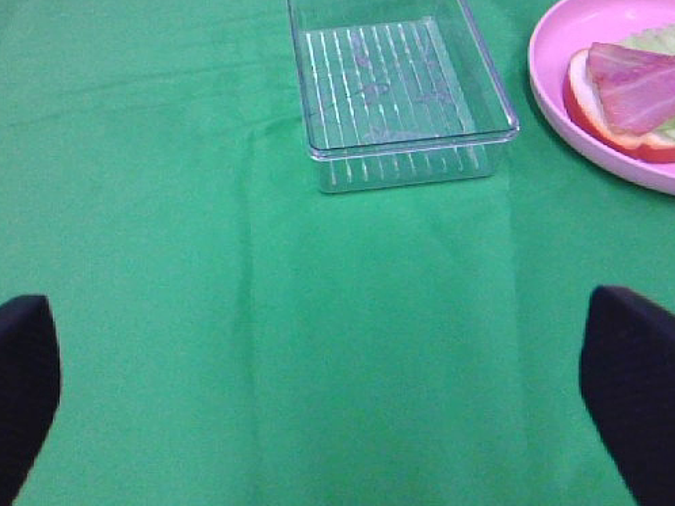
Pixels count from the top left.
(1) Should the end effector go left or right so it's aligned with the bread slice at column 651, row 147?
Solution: right
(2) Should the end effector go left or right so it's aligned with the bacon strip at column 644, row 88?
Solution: right
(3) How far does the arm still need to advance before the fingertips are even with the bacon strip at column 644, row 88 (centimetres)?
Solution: 34.3
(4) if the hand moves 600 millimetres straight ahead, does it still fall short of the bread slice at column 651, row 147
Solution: No.
